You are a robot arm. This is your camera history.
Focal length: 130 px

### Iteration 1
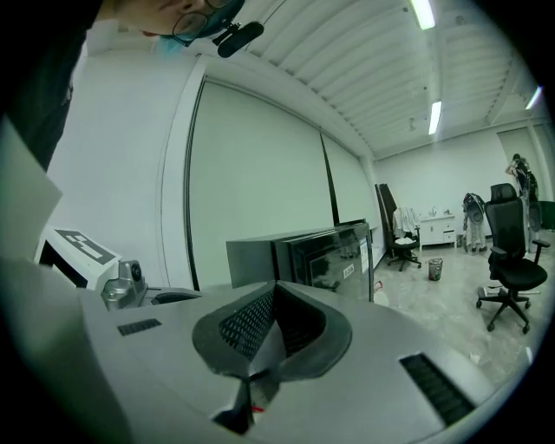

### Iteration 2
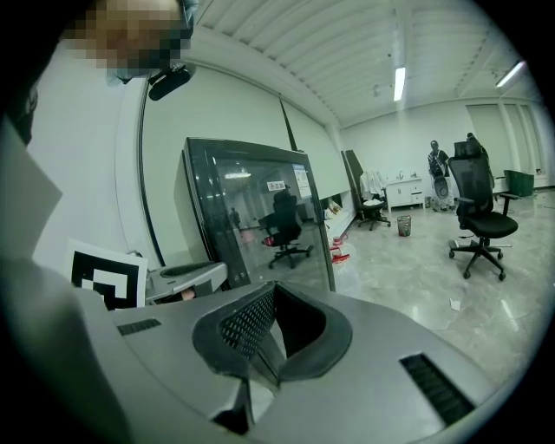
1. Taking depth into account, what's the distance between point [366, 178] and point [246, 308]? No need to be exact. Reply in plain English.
I get 3.4 metres.
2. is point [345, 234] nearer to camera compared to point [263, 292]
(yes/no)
No
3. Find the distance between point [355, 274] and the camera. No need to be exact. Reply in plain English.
It's about 0.8 metres away.
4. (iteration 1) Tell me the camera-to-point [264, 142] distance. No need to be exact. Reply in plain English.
I'd say 1.2 metres.
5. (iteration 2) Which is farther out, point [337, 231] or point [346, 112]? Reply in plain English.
Point [346, 112] is further.
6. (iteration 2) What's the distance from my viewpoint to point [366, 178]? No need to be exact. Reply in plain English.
The depth is 2.6 metres.
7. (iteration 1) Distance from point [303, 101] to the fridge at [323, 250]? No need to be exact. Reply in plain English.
The distance is about 2.1 metres.
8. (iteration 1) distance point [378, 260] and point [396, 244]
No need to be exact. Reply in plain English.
That's roughly 0.5 metres.
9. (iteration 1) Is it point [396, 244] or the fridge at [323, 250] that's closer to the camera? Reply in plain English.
The fridge at [323, 250] is in front.
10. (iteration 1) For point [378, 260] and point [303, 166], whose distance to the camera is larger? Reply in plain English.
The more distant is point [378, 260].
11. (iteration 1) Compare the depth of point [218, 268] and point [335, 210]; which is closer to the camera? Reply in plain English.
Point [218, 268], by the look of it.
